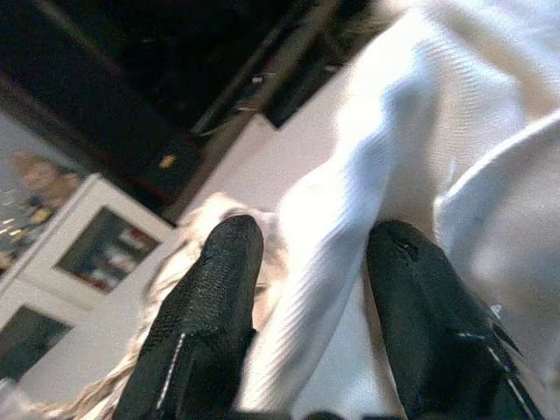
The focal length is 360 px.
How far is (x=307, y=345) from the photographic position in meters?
0.07

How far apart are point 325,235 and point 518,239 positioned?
0.06 m

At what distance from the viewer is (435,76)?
0.280 ft

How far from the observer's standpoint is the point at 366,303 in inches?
3.58

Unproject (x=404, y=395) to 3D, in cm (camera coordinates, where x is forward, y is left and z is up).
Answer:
(6.9, -2.4, -3.6)

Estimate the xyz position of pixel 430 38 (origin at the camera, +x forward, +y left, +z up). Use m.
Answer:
(0.089, -0.038, 0.044)

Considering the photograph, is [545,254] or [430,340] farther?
[545,254]

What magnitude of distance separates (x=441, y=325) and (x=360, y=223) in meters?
0.03

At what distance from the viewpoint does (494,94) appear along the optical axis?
87 mm

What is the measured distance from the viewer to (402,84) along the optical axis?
0.08 m

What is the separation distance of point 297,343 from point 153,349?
0.084 ft

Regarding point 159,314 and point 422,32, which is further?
point 422,32

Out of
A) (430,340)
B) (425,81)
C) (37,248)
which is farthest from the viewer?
(37,248)

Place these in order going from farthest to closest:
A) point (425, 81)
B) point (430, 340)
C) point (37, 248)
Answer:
point (37, 248) > point (425, 81) > point (430, 340)

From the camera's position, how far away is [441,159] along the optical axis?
0.09 m

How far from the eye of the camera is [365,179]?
7.8 cm

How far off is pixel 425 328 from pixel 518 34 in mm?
80

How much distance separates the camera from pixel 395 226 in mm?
90

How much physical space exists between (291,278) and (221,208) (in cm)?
41.5

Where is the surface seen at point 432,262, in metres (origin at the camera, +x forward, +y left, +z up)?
(0.073, -0.031, -0.011)

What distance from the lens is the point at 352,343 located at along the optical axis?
8.9 cm

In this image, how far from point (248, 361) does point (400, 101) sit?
65 mm

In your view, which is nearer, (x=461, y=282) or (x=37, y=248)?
(x=461, y=282)
